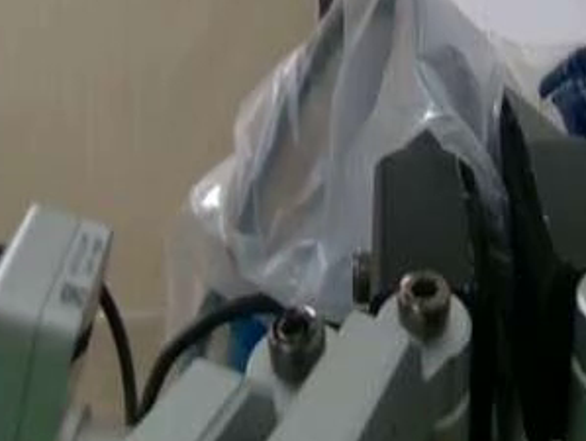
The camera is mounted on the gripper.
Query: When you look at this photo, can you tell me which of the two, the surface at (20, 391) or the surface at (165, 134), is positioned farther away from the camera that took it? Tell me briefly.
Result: The surface at (165, 134) is further.
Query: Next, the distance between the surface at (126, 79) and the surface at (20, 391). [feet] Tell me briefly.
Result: roughly 6.4 ft
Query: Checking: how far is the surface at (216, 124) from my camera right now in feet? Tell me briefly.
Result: Around 7.0 ft.
